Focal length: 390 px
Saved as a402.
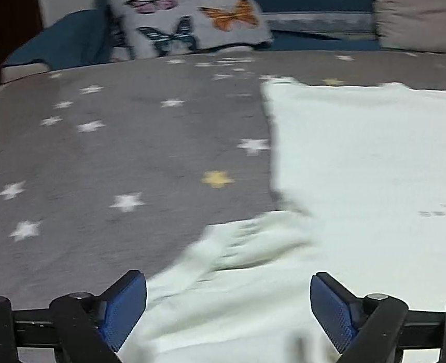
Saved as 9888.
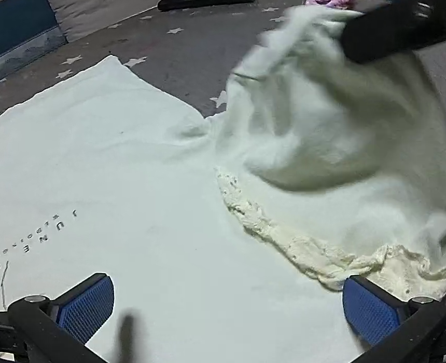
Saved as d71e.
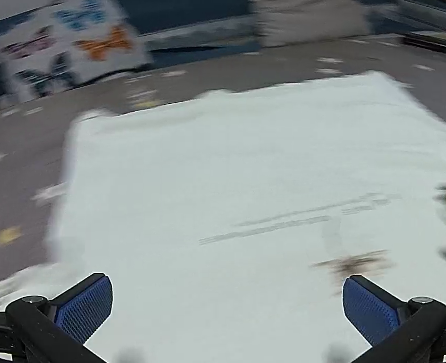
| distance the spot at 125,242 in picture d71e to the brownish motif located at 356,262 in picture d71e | 6.3 inches |
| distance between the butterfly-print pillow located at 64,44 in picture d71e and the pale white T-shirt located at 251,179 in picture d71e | 55.9 inches |
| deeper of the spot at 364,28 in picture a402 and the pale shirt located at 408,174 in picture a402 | the spot at 364,28 in picture a402 |
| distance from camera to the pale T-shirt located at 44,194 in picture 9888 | 10.2 inches |
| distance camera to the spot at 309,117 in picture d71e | 15.7 inches |
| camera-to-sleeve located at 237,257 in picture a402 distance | 9.2 inches |
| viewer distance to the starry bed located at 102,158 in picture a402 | 14.5 inches |
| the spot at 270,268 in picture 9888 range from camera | 7.0 inches |
